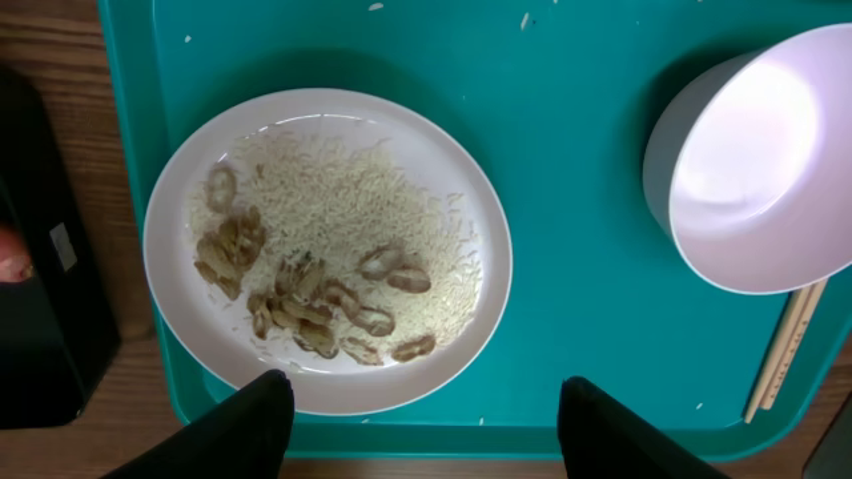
Looking at this wrist-camera photo, should the end effector go up or down to be pointed right at the teal tray seen at (549,95)?
Up
For a straight-on approach to the top bowl seen at (747,177), what lateral and vertical repositioning does the gripper need first? A rough figure will do.
Right: 175 millimeters / up: 1 millimeter
Lateral offset direction of the white plate seen at (338,386) relative to the TCP: left or right?
Left
Which side would I find the teal tray seen at (549,95) on relative to my fingers, left or right?
Right
